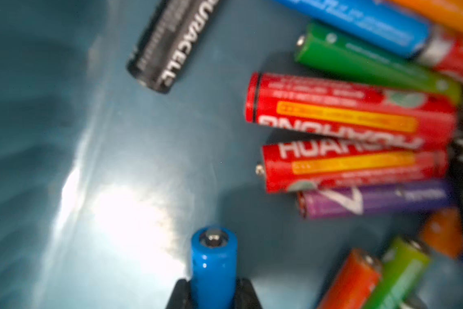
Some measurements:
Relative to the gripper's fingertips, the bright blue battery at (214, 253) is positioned 2 millimetres to the right, 25 millimetres up and 6 millimetres back.
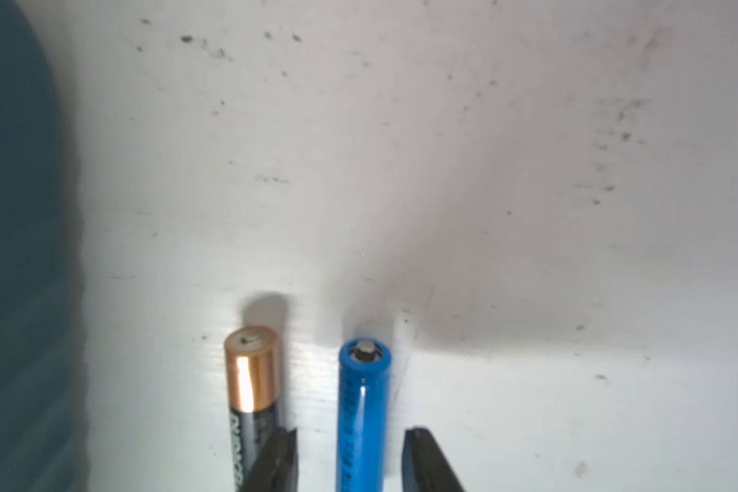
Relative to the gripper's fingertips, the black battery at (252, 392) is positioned 22 millimetres to the left, 5 millimetres up and 12 millimetres forward.
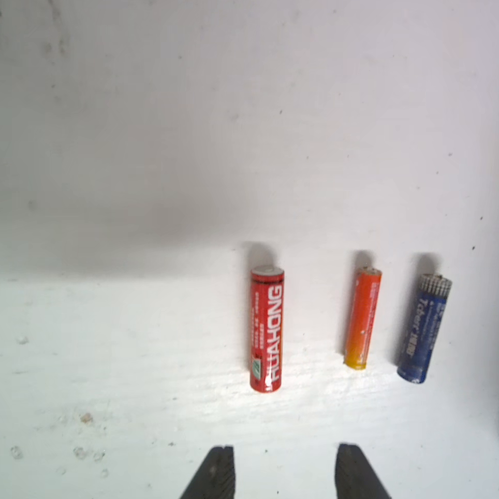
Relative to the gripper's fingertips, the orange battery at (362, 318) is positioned 31 millimetres to the right, 2 millimetres up and 62 millimetres forward.
